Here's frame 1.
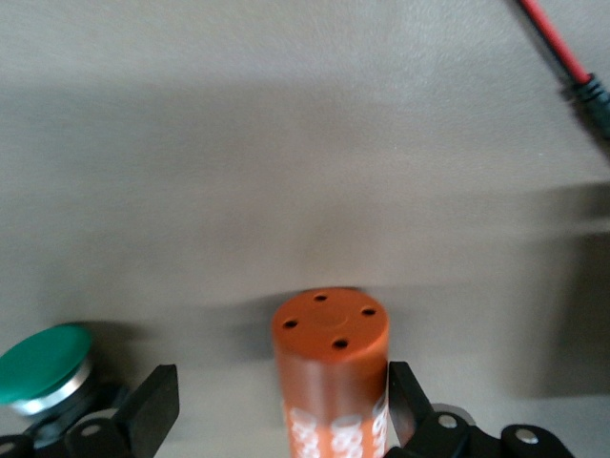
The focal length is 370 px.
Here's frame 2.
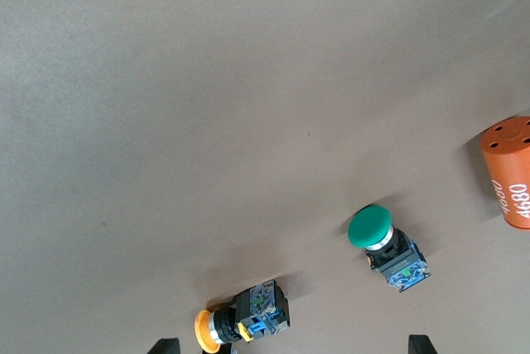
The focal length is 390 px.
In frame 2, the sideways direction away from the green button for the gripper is left.
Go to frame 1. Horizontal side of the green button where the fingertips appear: right
